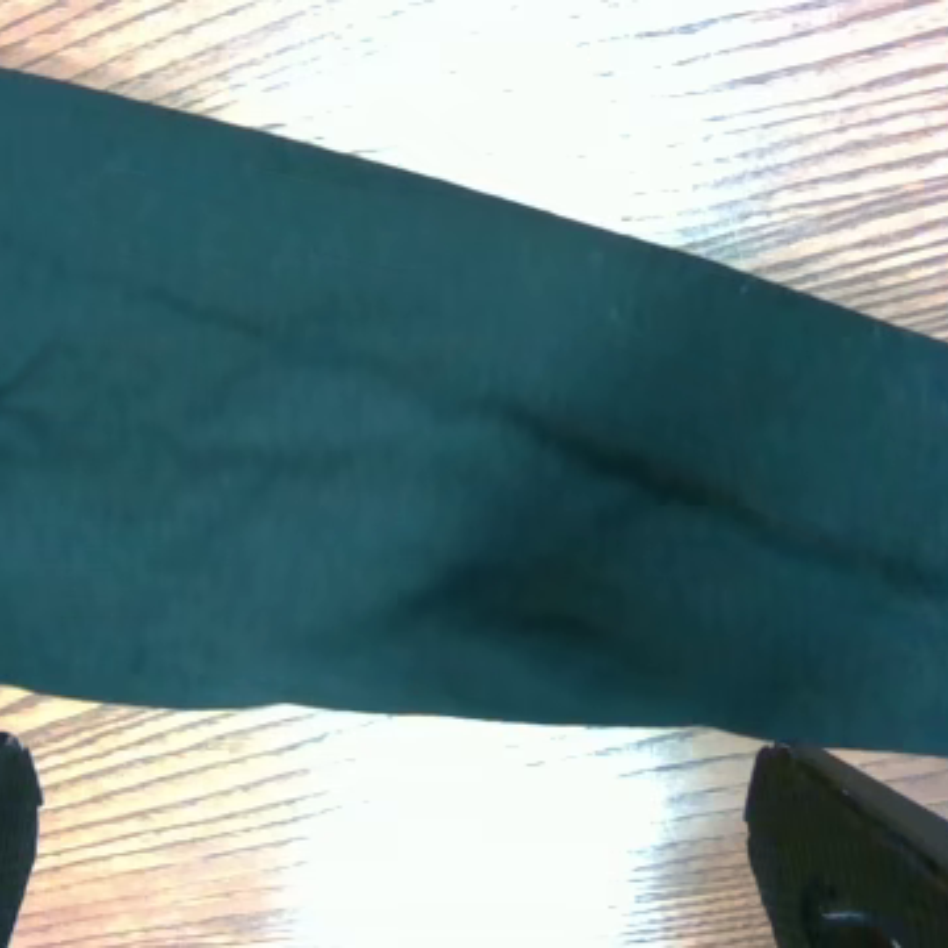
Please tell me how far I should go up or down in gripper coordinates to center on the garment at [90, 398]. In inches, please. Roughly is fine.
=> down: 1
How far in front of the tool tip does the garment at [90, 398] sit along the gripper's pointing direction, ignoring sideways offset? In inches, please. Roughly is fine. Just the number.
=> 8
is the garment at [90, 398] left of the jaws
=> Yes
